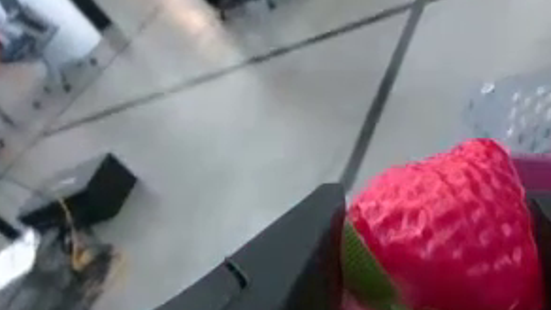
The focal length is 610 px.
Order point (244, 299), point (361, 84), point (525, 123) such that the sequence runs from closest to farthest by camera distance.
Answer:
point (244, 299) → point (525, 123) → point (361, 84)

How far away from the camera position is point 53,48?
18.271 feet

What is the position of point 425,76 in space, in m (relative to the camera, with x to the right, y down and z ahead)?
(0.602, -0.313, 2.380)

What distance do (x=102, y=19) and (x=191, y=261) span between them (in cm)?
381.7

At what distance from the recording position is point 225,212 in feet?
8.426

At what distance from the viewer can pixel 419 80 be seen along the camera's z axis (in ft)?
7.827

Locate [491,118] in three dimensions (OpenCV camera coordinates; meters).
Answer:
(0.132, -0.022, 0.358)

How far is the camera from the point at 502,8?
2.395 metres

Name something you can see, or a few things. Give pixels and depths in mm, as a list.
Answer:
- red strawberry (448, 231): 85 mm

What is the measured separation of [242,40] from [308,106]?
4.286ft

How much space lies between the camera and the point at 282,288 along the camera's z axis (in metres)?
0.071

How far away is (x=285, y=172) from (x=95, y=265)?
96.4 cm

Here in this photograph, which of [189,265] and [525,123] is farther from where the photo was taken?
[189,265]

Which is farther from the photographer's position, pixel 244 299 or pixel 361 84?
pixel 361 84

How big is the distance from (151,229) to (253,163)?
543mm

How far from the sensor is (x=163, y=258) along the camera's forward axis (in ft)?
8.568

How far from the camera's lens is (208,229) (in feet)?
8.377

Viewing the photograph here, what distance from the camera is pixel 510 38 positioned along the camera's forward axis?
7.248 ft
